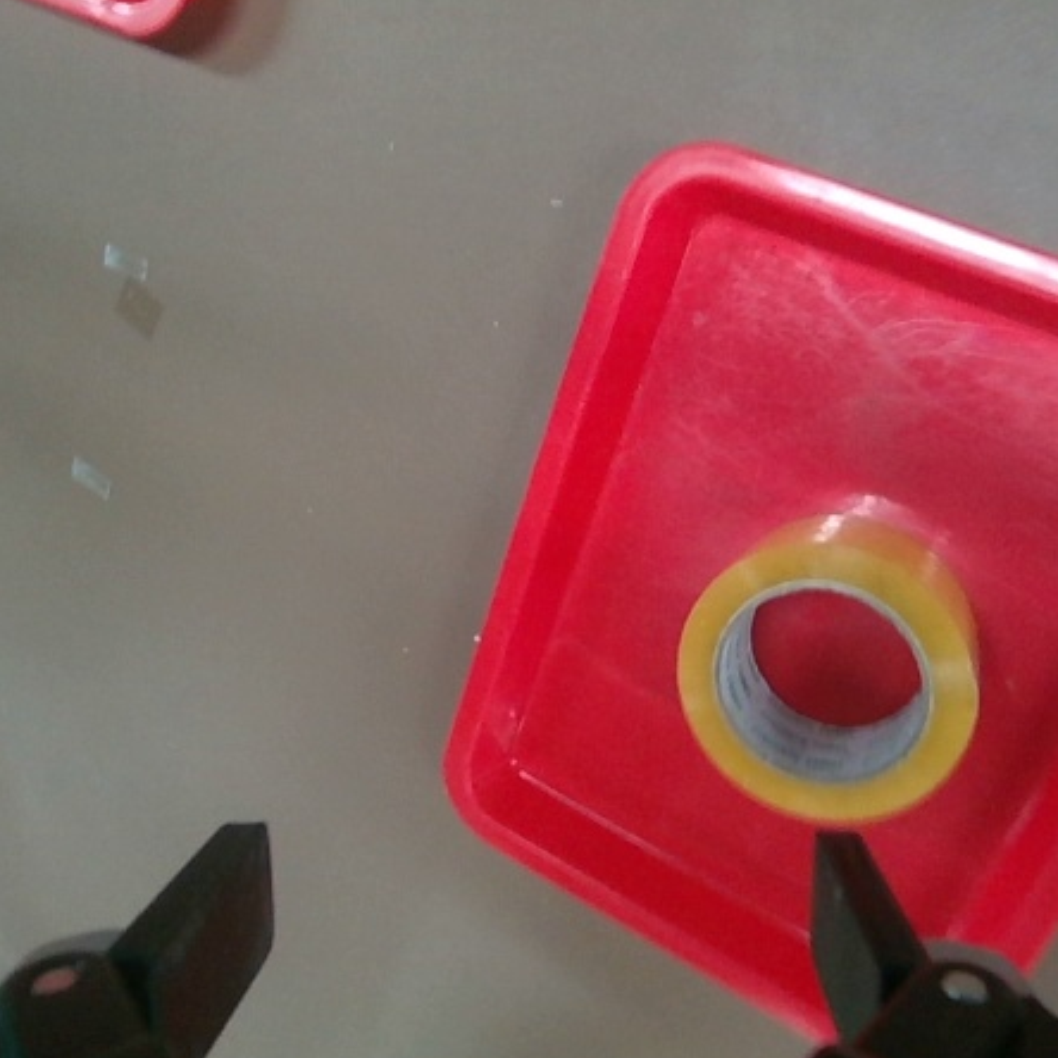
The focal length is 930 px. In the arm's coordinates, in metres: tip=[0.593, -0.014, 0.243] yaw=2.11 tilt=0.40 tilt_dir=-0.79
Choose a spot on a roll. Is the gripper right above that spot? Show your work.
Roll: at (830, 685)
Going straight down, the gripper lands at: (779, 571)
Gap right in the picture ~ 0.014 m
Gap up in the picture ~ -0.063 m
Picture right, in the arm's axes = (cos(yaw), sin(yaw)) = (cos(2.11), sin(2.11)) = (-0.513, 0.858)
Picture up, in the arm's axes = (-sin(yaw), cos(yaw)) = (-0.858, -0.513)
Move = gap right * picture right + gap up * picture up = 0.014 * (-0.513, 0.858) + (-0.063) * (-0.858, -0.513) = (0.047, 0.044) m
Goal = tip + move = (0.593, -0.014) + (0.047, 0.044) = (0.640, 0.030) m
Distance to move = sqrt(0.047**2 + 0.044**2) = 0.064 m
Lined up (within 0.02 m)? 0.064 >= 0.02, so no
